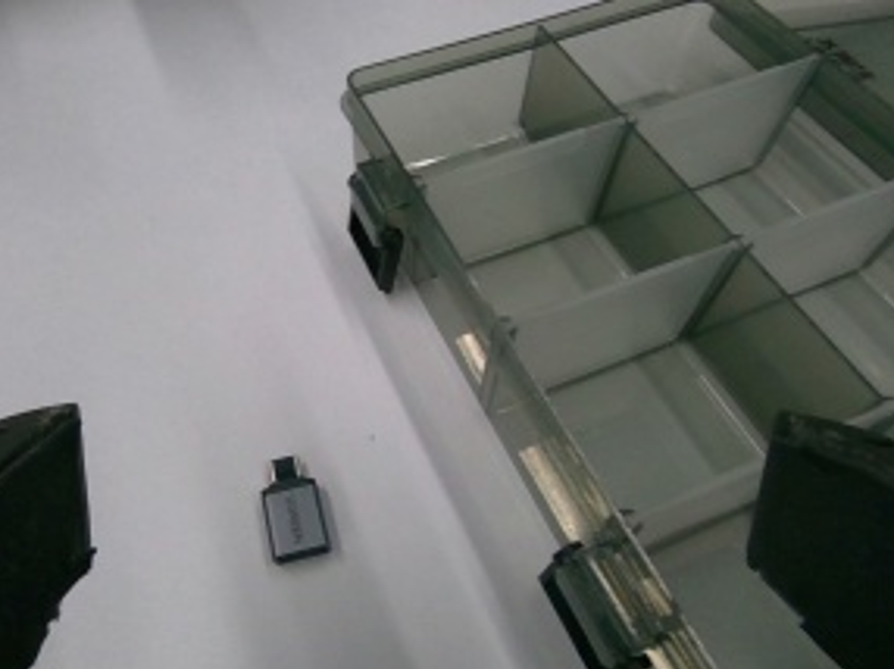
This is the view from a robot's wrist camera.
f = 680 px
Prompt: What is the real-world size of the small silver adapter seen at (295, 517) at its longest in cm? Roughly is fine.
Response: 3 cm.

Prompt: Does the small silver adapter seen at (295, 517) measure wider than 2.7 cm across?
Response: No.

Prompt: Say the depth of the small silver adapter seen at (295, 517). Measure in cm. Roughly is fine.
Response: 17 cm.

